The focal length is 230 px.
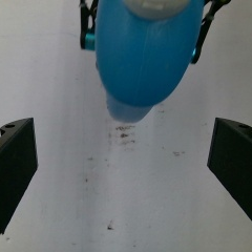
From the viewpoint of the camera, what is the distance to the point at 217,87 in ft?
1.156

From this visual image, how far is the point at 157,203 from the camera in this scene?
33.5 centimetres

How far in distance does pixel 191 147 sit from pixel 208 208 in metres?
0.089

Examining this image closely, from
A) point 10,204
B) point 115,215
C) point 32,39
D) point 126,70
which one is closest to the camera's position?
point 10,204

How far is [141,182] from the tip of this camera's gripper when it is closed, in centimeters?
23.6

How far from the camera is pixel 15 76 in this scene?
348mm

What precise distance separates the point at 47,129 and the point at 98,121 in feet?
0.260

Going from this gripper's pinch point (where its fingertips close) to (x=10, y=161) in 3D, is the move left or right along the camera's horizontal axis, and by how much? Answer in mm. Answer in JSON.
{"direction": "left", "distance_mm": 39}

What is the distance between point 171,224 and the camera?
332 mm

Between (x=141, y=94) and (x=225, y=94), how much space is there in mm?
274

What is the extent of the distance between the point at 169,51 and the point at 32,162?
8.1 cm

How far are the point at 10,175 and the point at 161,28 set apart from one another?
3.38 inches

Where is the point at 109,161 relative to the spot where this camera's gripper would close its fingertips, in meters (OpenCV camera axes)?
(-0.023, 0.045, 0.225)

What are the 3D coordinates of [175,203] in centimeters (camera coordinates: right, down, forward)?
(7.1, 11.1, 33.5)

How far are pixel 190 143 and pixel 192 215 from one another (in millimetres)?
103

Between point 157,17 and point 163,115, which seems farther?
point 163,115

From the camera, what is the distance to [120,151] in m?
0.340

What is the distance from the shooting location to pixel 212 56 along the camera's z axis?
0.357 m

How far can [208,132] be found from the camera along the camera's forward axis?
346 mm

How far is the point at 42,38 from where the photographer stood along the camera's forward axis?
0.355 m

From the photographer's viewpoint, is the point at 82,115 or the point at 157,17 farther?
the point at 82,115

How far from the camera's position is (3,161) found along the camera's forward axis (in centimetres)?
7.3

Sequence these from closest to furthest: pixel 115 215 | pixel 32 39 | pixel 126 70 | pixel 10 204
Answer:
pixel 10 204 → pixel 126 70 → pixel 115 215 → pixel 32 39

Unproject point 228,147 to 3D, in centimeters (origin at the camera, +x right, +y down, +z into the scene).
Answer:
(4.2, 0.9, 9.8)

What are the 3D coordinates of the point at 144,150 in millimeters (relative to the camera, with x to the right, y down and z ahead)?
(26, 36, 341)

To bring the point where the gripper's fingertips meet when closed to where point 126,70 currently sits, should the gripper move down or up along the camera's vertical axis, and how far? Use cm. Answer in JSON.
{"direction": "up", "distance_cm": 3.4}

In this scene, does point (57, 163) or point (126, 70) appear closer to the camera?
point (126, 70)
